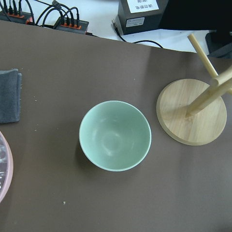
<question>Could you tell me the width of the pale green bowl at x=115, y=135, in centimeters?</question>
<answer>Roughly 13.5 cm</answer>
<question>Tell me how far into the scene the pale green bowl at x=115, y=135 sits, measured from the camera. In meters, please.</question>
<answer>Roughly 0.461 m</answer>
